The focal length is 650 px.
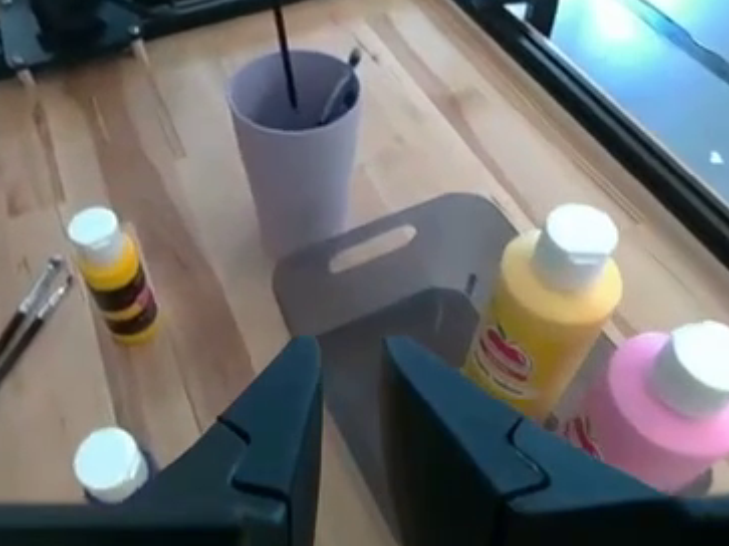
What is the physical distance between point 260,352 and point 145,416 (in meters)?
0.08

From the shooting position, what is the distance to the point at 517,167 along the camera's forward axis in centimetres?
51.0

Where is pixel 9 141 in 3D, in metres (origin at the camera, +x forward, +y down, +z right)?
(0.505, -0.109, -0.294)

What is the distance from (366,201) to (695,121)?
66.00 inches

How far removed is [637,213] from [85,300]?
39.1 cm

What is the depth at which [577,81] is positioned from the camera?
21.65 inches

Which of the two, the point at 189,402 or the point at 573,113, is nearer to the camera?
the point at 189,402

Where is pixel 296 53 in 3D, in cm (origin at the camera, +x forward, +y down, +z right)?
(37.9, -13.1, -4.1)

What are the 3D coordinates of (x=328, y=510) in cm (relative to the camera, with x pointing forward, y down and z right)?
(35.1, 12.7, -2.0)

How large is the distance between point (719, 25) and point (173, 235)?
2212 mm

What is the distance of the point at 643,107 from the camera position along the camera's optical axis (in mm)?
1882

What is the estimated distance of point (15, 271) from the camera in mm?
429

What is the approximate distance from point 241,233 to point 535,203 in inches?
8.43

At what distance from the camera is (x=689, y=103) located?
1.90 metres

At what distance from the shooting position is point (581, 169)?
51.1 cm

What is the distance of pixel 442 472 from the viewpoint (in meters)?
0.07

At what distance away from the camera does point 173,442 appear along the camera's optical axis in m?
0.37

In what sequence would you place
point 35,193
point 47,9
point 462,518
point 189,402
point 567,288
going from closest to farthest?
point 462,518 < point 567,288 < point 189,402 < point 35,193 < point 47,9

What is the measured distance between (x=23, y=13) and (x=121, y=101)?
15.0 centimetres

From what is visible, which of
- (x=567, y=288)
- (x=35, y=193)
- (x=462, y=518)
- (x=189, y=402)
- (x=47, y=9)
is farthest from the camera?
(x=47, y=9)

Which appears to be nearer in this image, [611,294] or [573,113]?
[611,294]

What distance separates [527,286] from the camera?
268 mm

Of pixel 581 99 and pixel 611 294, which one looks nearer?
pixel 611 294
